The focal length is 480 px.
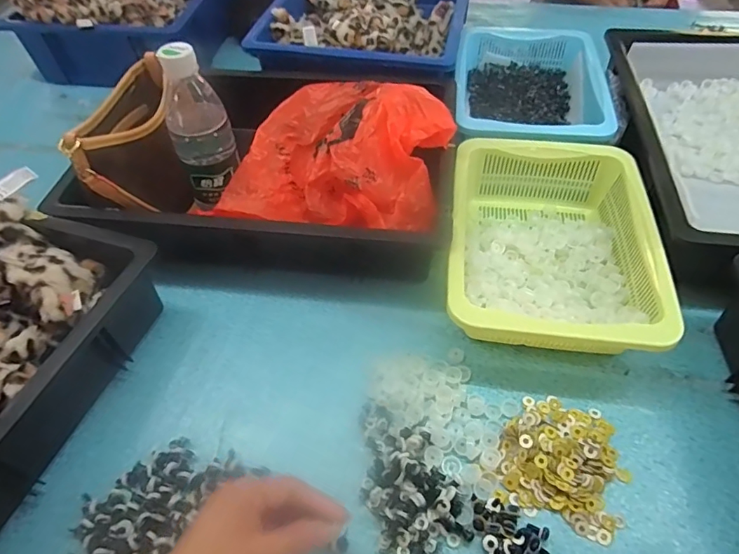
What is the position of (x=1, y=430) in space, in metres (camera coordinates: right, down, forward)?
(-0.269, 0.112, 0.353)

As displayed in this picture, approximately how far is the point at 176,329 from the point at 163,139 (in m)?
0.216

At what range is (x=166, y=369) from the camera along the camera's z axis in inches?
19.32

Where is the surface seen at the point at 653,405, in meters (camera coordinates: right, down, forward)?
(0.271, 0.123, 0.460)

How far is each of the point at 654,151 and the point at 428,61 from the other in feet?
1.069

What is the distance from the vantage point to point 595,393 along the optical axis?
469mm

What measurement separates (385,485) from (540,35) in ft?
2.478

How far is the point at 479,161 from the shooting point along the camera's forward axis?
60.8cm

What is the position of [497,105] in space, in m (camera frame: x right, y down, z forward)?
(0.201, -0.269, 0.756)

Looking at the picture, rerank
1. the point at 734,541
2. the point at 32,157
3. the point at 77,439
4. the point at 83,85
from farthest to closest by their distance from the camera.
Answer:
the point at 83,85 → the point at 32,157 → the point at 77,439 → the point at 734,541

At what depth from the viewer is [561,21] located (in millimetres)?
994

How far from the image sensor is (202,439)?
0.442m

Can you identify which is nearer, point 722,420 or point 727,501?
point 727,501

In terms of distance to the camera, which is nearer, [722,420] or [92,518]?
[92,518]

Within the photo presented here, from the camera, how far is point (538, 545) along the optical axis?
1.253 feet

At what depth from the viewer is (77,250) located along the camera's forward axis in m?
0.529

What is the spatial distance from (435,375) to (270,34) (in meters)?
0.599

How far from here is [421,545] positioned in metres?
0.380

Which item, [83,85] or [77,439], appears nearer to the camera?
[77,439]

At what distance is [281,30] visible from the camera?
0.772 m

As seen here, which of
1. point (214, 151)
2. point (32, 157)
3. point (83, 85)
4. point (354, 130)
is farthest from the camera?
point (83, 85)

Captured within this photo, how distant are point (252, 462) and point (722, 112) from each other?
822mm

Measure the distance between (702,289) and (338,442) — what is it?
421mm
